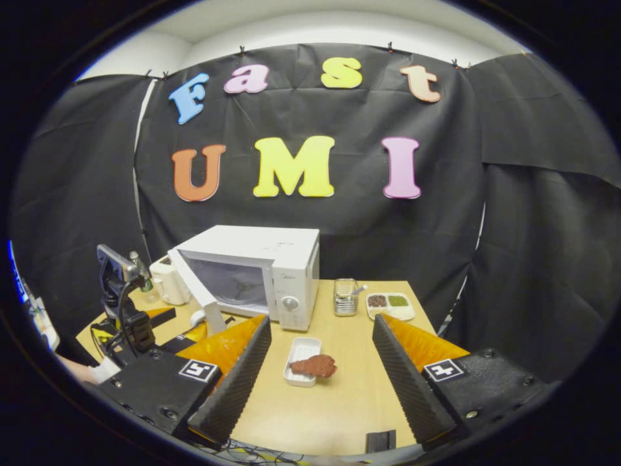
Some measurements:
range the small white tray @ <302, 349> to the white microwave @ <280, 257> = 27.6 centimetres
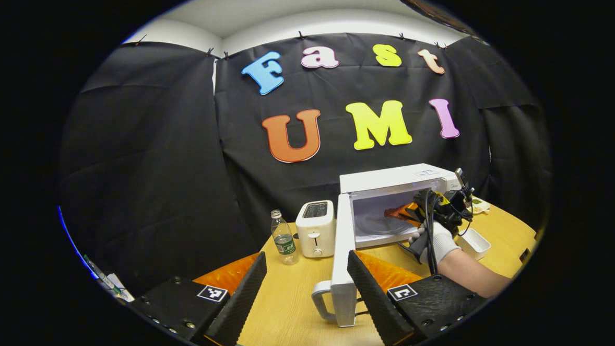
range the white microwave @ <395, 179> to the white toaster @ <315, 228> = 29.3 centimetres
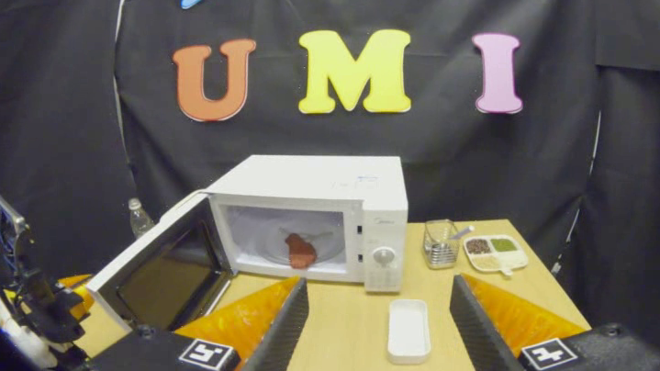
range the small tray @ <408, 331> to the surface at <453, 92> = 77.9 centimetres
